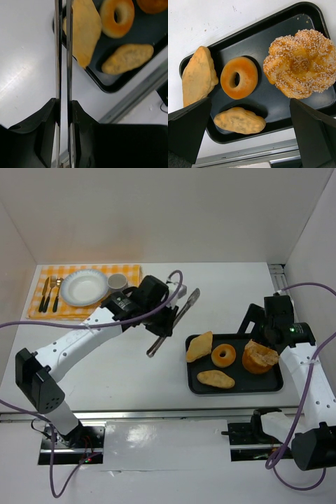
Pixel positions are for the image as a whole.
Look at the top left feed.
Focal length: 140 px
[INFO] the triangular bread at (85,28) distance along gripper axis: 19.4 cm
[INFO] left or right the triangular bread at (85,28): Right
